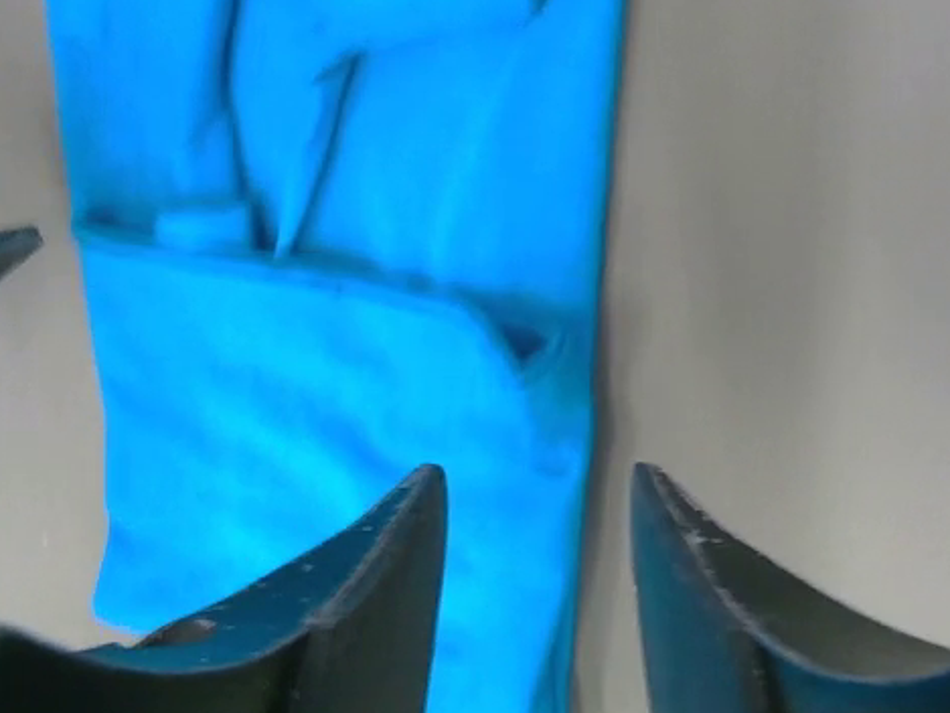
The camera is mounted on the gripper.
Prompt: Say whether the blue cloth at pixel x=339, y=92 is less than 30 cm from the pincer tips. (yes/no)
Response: yes

